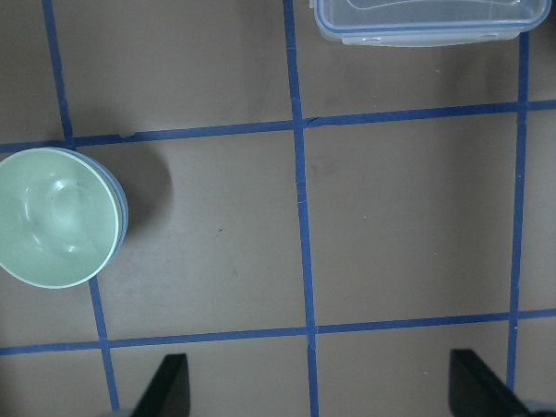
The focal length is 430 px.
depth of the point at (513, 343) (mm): 503
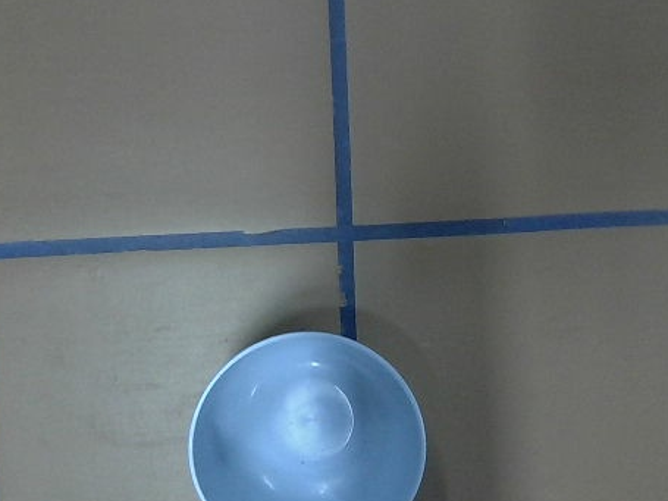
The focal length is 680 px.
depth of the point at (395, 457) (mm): 412
